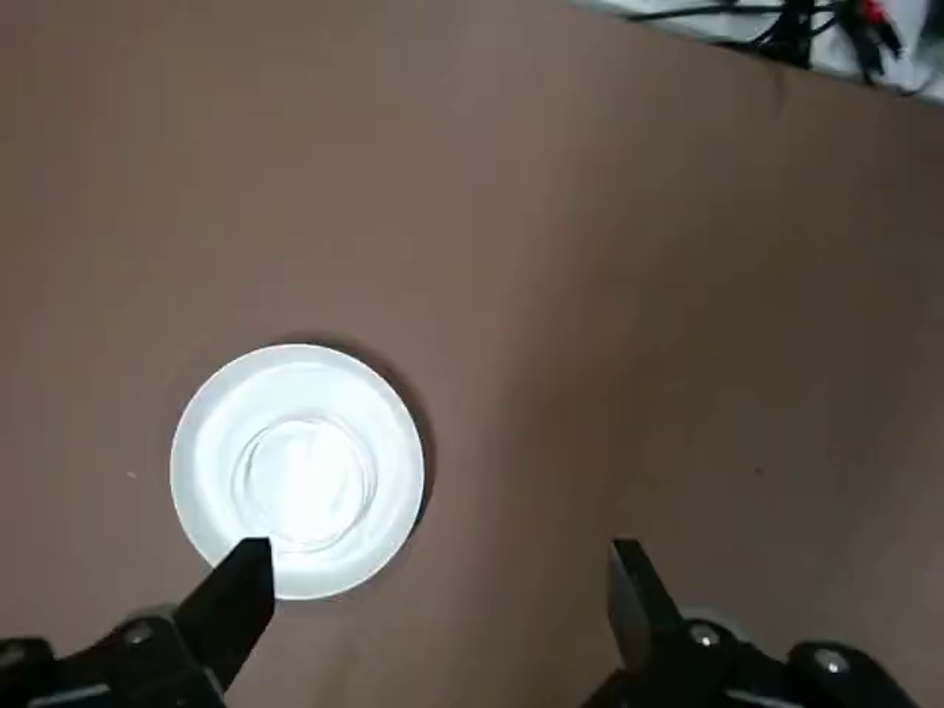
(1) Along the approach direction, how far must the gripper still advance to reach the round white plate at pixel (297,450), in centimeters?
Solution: 25.1 centimeters.
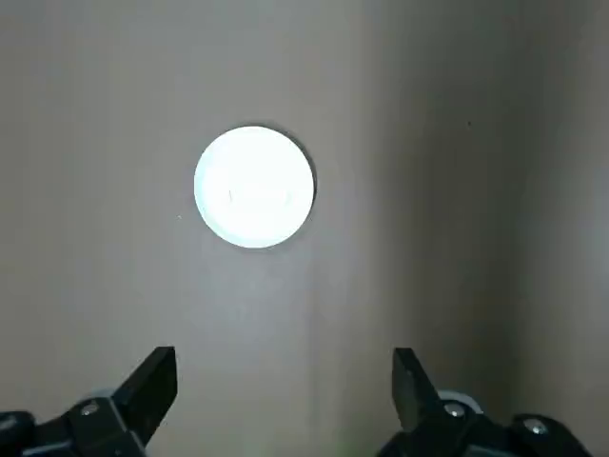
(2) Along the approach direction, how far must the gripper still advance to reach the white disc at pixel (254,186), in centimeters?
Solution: 43.4 centimeters.
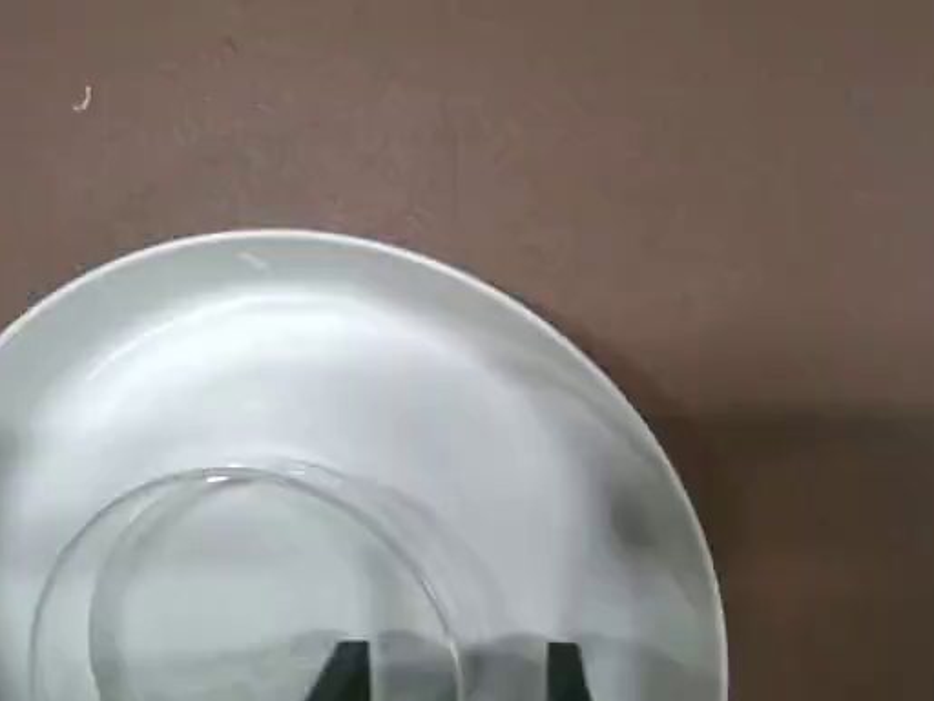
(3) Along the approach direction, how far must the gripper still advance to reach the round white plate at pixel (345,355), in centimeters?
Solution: 0.8 centimeters.
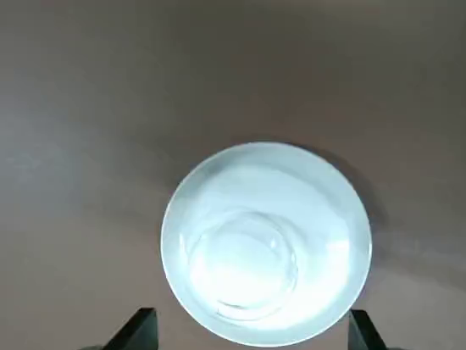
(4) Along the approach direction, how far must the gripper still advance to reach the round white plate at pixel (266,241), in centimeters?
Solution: 15.5 centimeters.
